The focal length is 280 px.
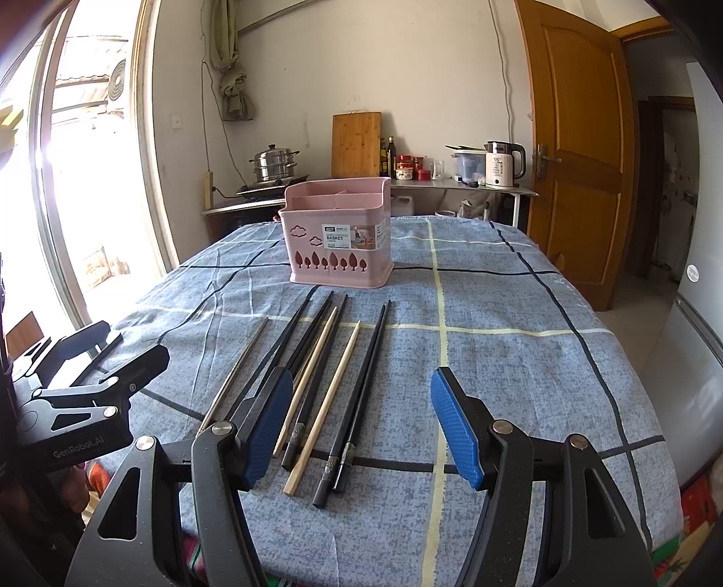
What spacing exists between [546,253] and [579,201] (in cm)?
39.0

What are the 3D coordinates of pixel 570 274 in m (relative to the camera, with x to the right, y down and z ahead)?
(1.298, -0.179, 1.345)

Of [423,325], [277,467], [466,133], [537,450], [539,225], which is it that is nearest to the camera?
[537,450]

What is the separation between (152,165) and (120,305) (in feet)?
5.637

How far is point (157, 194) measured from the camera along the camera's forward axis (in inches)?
43.93

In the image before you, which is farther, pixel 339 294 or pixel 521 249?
pixel 521 249

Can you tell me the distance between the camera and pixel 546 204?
118.5 cm

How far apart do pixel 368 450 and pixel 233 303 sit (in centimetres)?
28.5

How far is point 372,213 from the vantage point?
33.2 centimetres

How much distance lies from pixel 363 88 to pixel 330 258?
1.617 metres

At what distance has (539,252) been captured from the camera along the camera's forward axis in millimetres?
471

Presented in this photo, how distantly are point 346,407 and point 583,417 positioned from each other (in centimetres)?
20.1

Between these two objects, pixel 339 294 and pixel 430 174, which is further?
pixel 430 174

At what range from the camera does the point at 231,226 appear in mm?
1605

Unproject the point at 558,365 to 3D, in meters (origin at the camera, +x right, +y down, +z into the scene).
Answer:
(0.197, 0.061, 0.218)

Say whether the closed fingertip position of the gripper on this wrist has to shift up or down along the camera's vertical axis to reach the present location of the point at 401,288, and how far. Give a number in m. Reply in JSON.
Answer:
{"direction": "up", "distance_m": 0.056}

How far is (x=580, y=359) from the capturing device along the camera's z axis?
0.214 meters

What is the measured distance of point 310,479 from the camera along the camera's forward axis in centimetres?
15.6

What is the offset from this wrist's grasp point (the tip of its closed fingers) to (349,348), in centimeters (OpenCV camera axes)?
(-1.1, 0.7, 14.0)

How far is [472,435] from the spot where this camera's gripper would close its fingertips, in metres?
0.067

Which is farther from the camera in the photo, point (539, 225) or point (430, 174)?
point (430, 174)

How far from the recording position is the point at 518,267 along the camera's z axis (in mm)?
405

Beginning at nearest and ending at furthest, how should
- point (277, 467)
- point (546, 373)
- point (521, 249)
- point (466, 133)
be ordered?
point (277, 467) → point (546, 373) → point (521, 249) → point (466, 133)

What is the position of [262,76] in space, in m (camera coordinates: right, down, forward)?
(-0.675, -1.580, 1.359)

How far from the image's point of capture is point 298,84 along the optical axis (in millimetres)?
1388

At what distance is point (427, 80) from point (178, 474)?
191.9 centimetres

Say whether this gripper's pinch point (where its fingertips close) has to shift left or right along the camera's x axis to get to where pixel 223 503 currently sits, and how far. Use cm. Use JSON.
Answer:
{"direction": "left", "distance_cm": 3.2}
